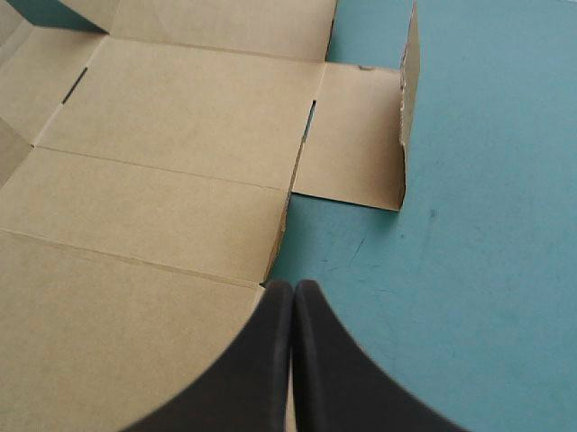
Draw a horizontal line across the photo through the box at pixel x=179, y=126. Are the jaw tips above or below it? Below
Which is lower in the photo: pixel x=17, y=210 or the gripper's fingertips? The gripper's fingertips
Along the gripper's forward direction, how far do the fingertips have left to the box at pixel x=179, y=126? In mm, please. About 361 millimeters
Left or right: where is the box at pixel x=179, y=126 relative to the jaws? Left
